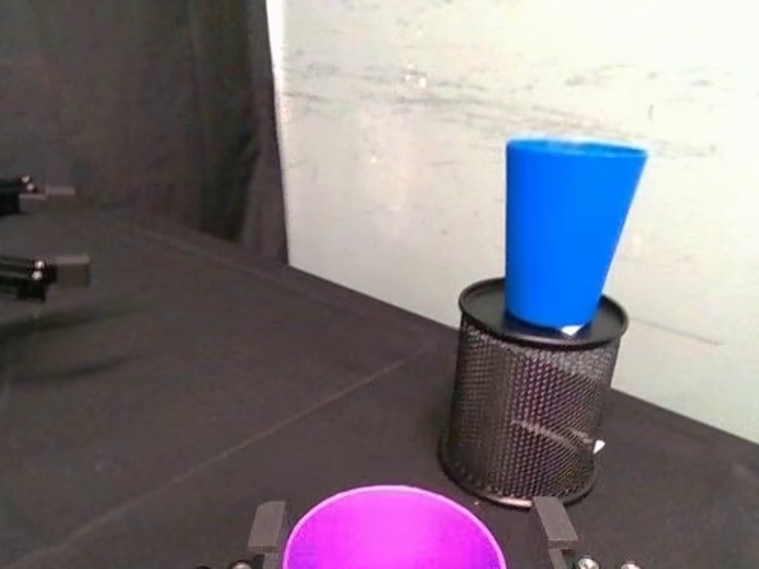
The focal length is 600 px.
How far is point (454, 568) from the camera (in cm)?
18.8
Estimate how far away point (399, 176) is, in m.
0.878
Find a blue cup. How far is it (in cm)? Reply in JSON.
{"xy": [569, 189], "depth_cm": 25.5}
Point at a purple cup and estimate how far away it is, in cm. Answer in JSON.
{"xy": [387, 562], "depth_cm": 20.1}
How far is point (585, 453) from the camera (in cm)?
31.2
